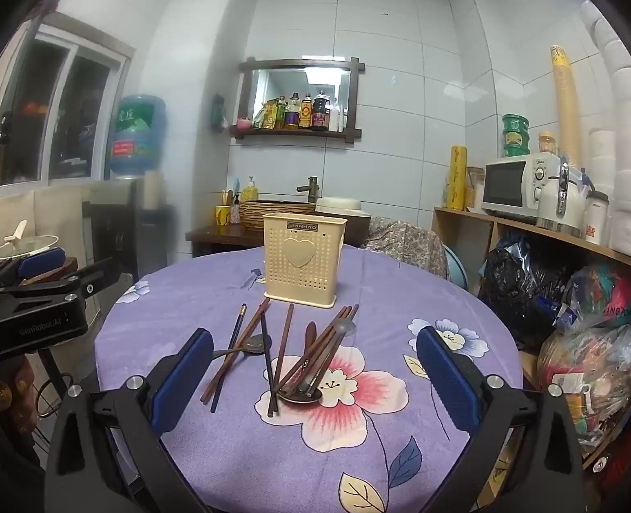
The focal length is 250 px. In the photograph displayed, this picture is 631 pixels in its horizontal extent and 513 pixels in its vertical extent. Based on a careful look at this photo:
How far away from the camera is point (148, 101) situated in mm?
776

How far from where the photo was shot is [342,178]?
4.565 ft

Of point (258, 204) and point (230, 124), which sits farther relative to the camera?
point (230, 124)

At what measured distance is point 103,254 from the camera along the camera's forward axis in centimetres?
88.7

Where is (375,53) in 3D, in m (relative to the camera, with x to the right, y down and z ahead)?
(0.378, -1.284, 1.169)

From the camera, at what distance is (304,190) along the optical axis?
50.85 inches

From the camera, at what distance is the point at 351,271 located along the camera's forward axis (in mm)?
648

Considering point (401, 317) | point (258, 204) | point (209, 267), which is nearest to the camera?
point (401, 317)

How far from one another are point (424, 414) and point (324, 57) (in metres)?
1.724

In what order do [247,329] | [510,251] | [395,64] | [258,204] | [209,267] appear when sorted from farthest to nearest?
1. [395,64]
2. [258,204]
3. [510,251]
4. [209,267]
5. [247,329]

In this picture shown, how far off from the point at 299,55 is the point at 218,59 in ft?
1.739

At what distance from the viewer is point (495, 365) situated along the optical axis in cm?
26.6

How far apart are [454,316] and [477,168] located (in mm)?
1052

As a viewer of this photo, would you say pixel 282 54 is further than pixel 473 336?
Yes

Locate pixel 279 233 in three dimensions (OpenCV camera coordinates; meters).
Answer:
(-0.061, -0.040, 0.424)

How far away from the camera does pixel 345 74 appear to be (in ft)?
4.040

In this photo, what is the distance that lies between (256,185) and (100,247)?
0.955 metres

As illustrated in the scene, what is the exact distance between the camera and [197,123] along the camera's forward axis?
97.5 centimetres

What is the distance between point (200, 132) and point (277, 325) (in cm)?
107.7

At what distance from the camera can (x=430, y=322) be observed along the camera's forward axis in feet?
1.306

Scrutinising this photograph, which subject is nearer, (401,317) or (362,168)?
(401,317)

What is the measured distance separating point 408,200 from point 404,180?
0.121 meters

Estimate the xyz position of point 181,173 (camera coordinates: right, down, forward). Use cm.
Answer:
(-64.4, -40.2, 103.8)
